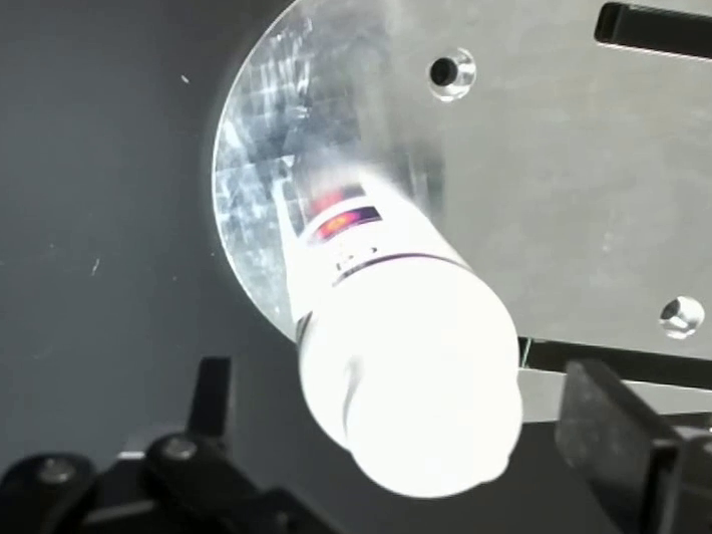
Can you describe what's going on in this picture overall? A bright white, overexposed bottle-like object stands out in the middle, over a silver metal plate with a rounded edge, holes and slots. The plate is against a dark grey background, and black gripper parts show at the bottom corners.
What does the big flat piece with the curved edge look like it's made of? Shiny silver metal
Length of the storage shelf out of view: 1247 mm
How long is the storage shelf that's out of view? The storage shelf is 1247 mm long.
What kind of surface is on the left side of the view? It is a plain, dark grey surface with a few small light specks on it.
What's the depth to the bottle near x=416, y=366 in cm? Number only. 16
